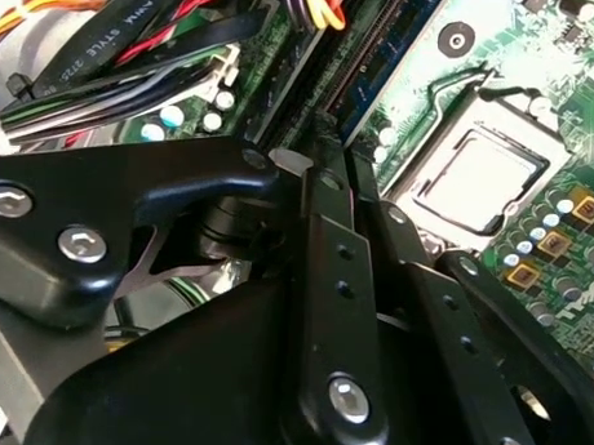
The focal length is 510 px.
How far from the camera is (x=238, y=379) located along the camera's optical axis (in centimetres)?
6.9

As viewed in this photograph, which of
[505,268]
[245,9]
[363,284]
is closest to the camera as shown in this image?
[363,284]

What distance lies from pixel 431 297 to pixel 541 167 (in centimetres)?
11.4

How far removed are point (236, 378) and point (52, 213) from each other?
3.5 cm

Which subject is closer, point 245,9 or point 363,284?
point 363,284

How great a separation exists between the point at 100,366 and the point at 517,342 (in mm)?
80

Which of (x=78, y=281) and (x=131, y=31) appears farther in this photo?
(x=131, y=31)

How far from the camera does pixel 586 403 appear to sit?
0.298 ft

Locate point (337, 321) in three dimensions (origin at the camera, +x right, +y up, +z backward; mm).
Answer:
(6, -15, -78)

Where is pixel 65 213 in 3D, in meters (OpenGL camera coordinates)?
(-0.034, 0.001, -0.074)

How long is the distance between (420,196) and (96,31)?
12.6cm

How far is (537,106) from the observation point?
0.171 metres

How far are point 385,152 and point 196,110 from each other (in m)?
0.067

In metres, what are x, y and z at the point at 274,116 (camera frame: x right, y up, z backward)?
(-0.008, 0.035, -0.169)

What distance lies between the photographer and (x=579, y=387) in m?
0.094

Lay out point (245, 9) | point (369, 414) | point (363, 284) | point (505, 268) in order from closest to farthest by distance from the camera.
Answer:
point (369, 414)
point (363, 284)
point (245, 9)
point (505, 268)

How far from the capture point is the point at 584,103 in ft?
0.571

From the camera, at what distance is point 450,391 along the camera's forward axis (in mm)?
75

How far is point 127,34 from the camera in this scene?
0.102m

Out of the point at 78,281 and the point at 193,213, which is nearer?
the point at 78,281

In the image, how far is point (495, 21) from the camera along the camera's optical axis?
157 millimetres

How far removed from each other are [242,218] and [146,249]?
0.023m

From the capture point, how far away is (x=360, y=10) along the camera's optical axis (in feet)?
0.491
